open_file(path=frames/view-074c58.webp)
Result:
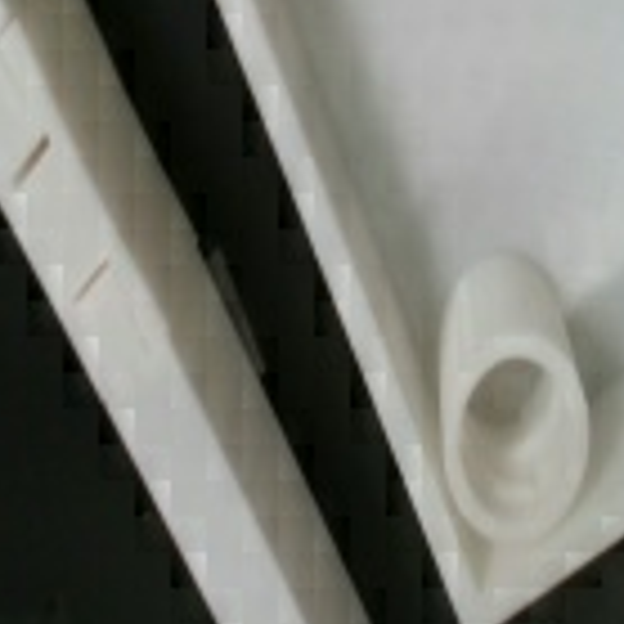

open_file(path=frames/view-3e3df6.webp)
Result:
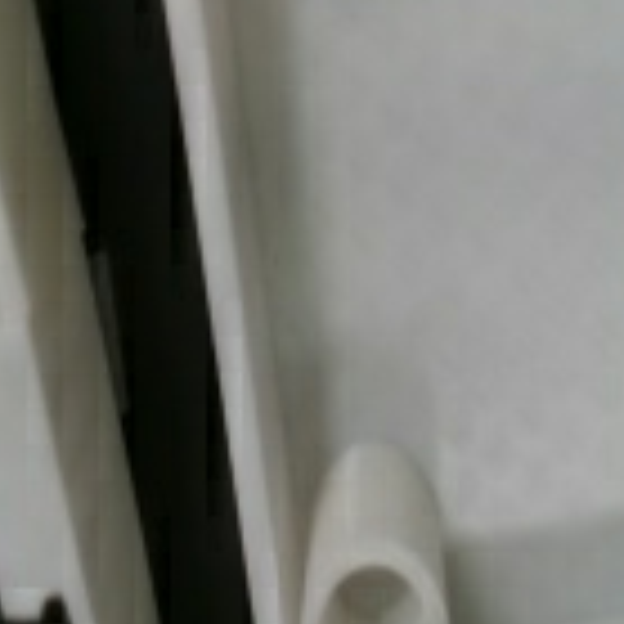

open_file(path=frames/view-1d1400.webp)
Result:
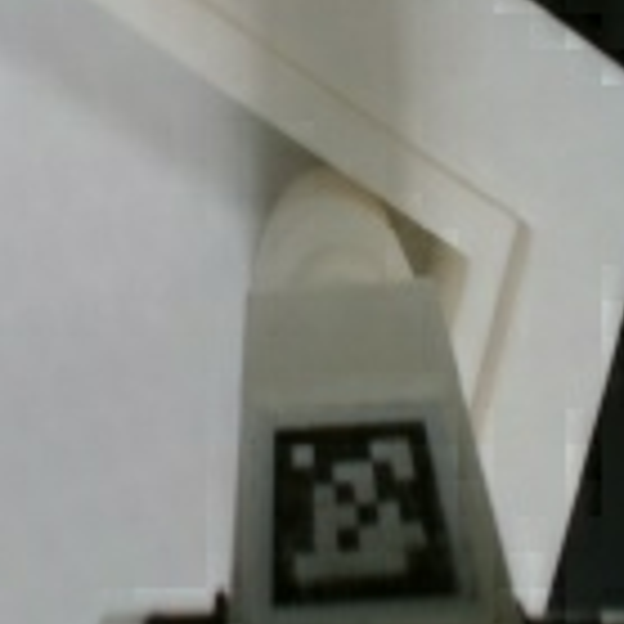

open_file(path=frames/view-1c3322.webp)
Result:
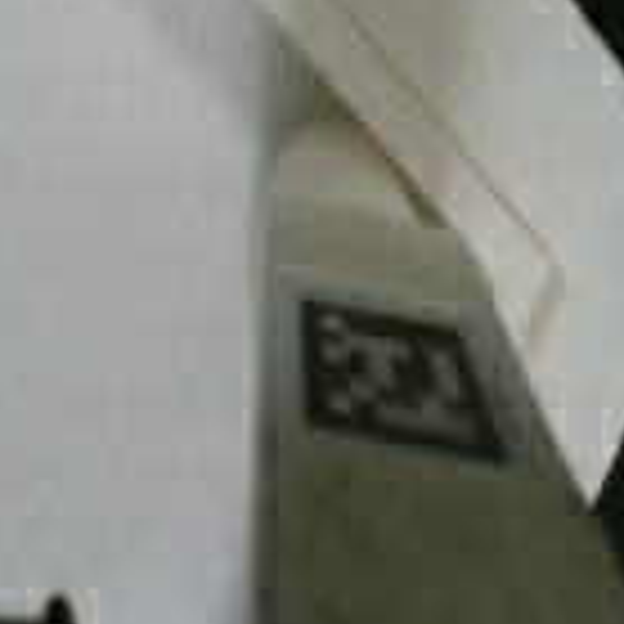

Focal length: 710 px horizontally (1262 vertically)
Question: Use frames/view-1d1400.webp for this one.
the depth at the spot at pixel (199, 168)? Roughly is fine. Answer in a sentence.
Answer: Looking through the camera, the spot at pixel (199, 168) is about 15 centimetres away.

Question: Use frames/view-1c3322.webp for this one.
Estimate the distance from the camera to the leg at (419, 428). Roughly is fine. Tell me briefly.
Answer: The camera depth at the leg at (419, 428) is 7 centimetres.

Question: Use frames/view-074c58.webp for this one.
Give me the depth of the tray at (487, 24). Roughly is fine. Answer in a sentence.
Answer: Judging by eye, the tray at (487, 24) is 17 centimetres from the camera.

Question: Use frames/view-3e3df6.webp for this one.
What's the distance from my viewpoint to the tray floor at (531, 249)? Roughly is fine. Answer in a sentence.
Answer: Seen from the camera, the tray floor at (531, 249) lies at a depth of 16 centimetres.

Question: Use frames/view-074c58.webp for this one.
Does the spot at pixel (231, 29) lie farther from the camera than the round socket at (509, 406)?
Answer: No

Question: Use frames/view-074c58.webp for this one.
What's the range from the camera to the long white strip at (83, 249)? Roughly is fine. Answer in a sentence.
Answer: The long white strip at (83, 249) sits 17 centimetres from the camera.

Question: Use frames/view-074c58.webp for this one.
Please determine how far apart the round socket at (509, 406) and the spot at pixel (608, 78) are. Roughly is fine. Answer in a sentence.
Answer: The Euclidean distance from the round socket at (509, 406) to the spot at pixel (608, 78) measures 5 centimetres.

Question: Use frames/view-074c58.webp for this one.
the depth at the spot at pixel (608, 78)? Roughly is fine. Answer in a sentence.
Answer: The z-distance from the camera to the spot at pixel (608, 78) is 17 centimetres.

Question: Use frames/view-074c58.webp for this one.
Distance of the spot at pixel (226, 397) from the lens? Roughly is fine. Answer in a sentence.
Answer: In camera coordinates, the spot at pixel (226, 397) has a depth of 18 centimetres.

